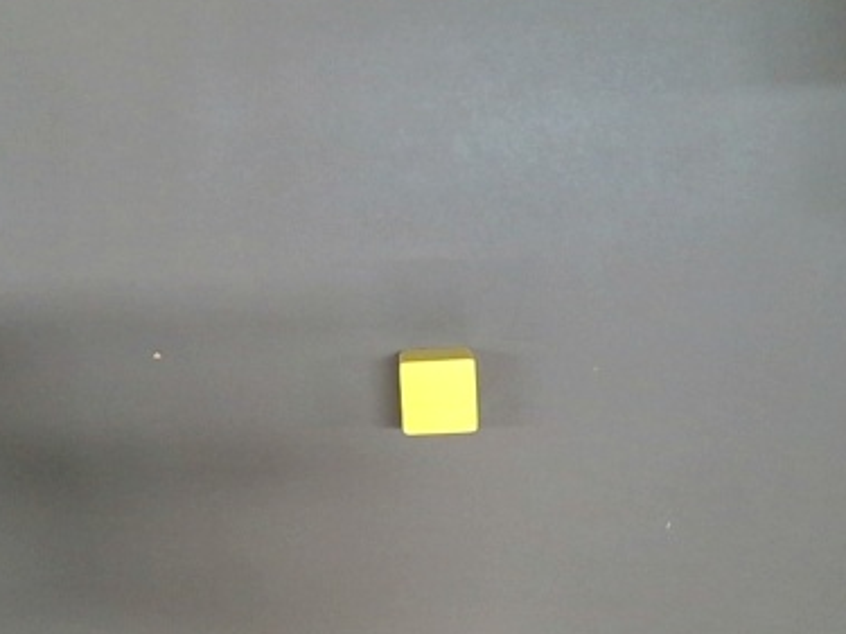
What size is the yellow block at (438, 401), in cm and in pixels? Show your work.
Actual size ≈ 5.7 cm
Edge pixels: (438, 348), (438, 434)
Apparent size = 434 - 348 = 86 px
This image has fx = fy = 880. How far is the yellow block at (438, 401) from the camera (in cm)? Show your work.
Distance from the camera = focal length × actual size / apparent size = 880 × 5.7 / 86 = 58.3 cm
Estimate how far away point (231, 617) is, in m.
0.659
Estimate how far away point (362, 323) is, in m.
0.613
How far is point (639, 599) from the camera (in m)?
0.639
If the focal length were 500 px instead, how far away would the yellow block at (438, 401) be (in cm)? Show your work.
Distance from the camera = focal length × actual size / apparent size = 500 × 5.7 / 86 = 33.1 cm
